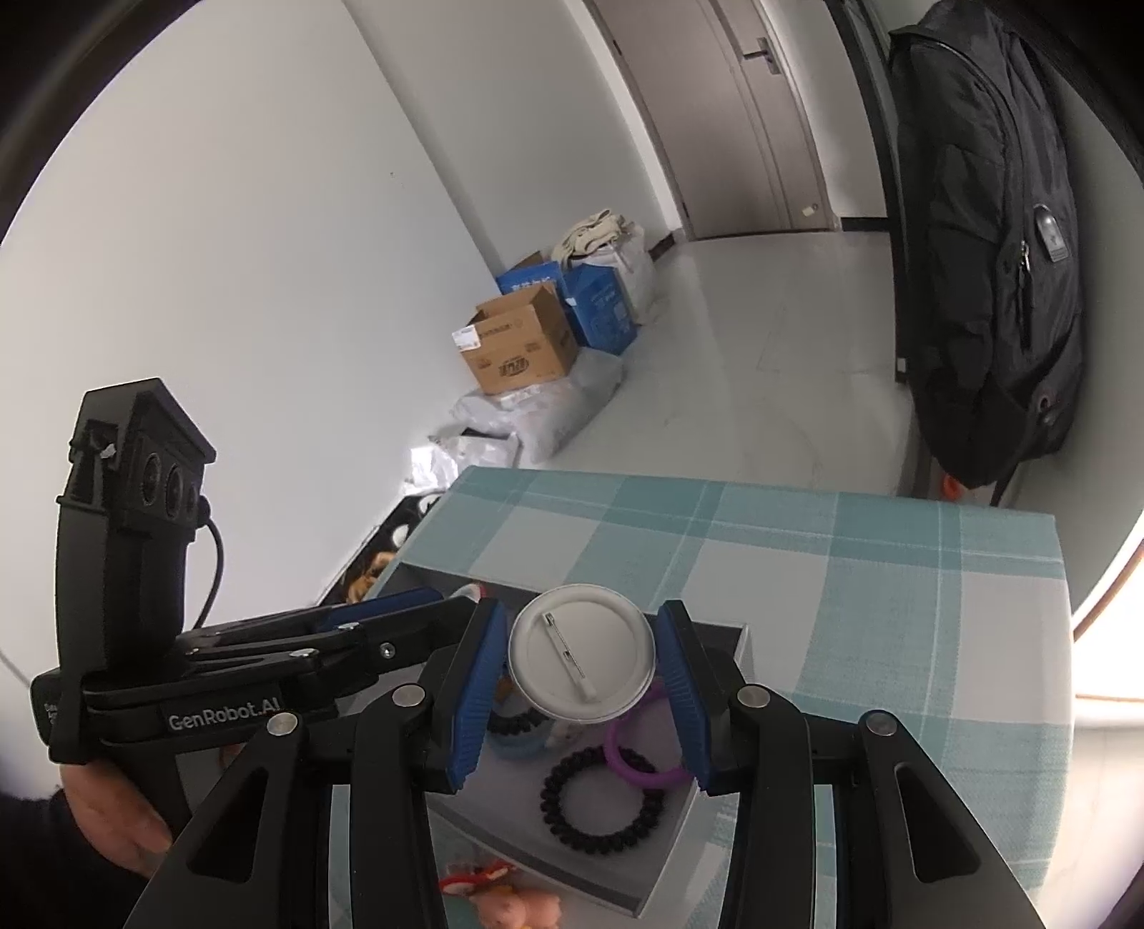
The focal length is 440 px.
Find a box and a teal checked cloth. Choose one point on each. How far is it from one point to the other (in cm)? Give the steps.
Box: at (518, 340), depth ≈ 107.3 cm
Teal checked cloth: at (927, 611), depth ≈ 15.2 cm
Difference across the image ≈ 55.6 cm
Depth difference = 107.3 - 15.2 = 92.1 cm
Distance = √(difference across the image² + depth difference²) = √(55.6² + 92.1²) = 107.6 cm
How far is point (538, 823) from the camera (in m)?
0.15
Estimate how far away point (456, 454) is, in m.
1.10
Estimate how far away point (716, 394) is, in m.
1.06
